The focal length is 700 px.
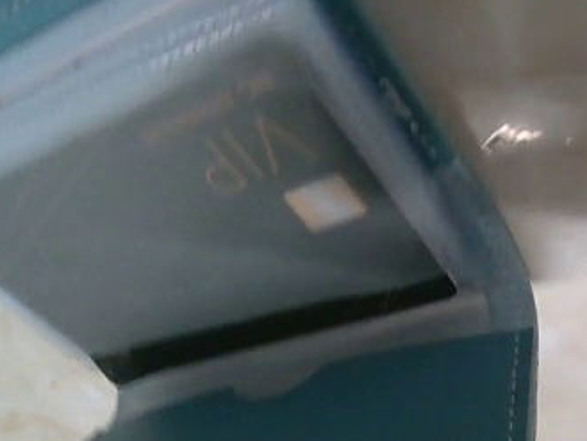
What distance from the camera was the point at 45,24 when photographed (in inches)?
4.39

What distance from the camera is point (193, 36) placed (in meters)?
0.103

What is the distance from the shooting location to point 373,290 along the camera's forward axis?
0.414ft

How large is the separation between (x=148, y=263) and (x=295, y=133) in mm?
43

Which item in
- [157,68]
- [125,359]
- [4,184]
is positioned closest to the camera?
[157,68]

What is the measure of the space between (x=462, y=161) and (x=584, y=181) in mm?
21

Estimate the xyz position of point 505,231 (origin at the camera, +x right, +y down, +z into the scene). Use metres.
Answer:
(0.038, 0.002, 0.123)

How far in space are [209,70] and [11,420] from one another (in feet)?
0.480

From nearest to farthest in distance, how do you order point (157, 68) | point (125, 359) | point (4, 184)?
point (157, 68), point (4, 184), point (125, 359)

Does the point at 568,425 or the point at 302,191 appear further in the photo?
the point at 568,425

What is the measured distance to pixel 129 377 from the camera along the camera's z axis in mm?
160

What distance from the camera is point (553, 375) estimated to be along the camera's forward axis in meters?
0.136

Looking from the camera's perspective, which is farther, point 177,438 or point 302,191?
point 177,438

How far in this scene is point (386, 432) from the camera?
0.113 metres

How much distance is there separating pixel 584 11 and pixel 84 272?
0.101m

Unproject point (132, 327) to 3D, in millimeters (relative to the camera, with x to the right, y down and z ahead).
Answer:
(-32, 22, 148)

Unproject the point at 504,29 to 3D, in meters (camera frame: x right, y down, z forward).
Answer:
(0.033, -0.030, 0.108)

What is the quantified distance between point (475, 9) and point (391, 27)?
0.046ft

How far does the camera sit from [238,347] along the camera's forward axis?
145 millimetres

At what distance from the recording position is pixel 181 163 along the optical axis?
118mm

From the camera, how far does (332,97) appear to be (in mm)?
104

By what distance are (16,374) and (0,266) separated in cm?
6.4

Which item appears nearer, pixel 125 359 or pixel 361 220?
pixel 361 220
